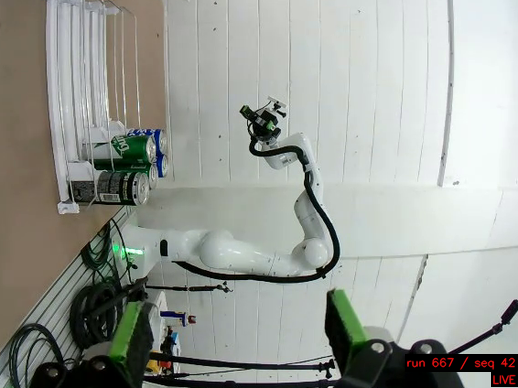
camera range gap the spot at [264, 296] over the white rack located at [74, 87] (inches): 82.0
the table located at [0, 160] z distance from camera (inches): 13.3
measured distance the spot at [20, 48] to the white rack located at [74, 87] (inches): 6.3
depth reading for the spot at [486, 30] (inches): 73.8
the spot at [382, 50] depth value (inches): 78.1
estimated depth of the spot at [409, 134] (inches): 85.3
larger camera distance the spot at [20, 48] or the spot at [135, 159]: spot at [135, 159]
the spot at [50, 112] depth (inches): 17.5
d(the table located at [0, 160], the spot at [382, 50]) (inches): 87.2
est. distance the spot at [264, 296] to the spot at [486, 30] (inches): 109.0
